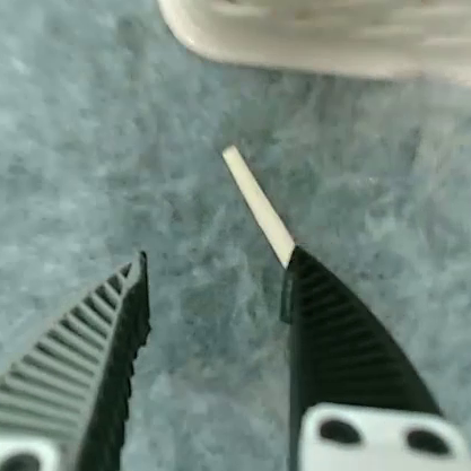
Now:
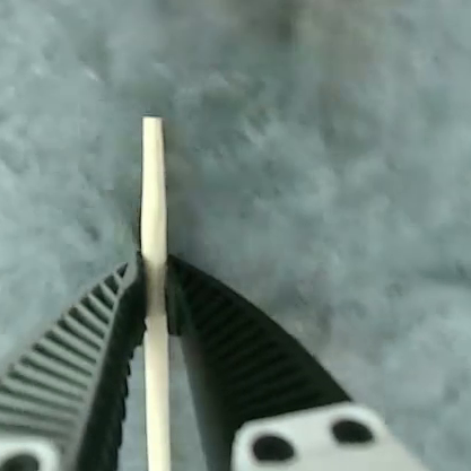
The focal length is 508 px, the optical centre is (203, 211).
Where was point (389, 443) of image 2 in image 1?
on the gripper
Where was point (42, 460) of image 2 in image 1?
on the gripper
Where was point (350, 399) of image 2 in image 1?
on the gripper
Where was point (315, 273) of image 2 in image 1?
hidden
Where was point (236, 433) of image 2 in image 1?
on the gripper
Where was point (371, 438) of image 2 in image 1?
on the gripper
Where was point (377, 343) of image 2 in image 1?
hidden
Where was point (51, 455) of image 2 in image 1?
on the gripper
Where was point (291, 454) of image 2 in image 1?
on the gripper
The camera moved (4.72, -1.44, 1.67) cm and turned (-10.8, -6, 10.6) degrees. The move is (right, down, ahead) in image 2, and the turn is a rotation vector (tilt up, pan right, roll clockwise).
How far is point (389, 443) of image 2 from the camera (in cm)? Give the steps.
In image 1: it moves with the camera, so can't triangulate
Depth by eye ≈ 7.2 cm
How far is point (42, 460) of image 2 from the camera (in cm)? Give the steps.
In image 1: it moves with the camera, so can't triangulate
Depth by eye ≈ 7.1 cm
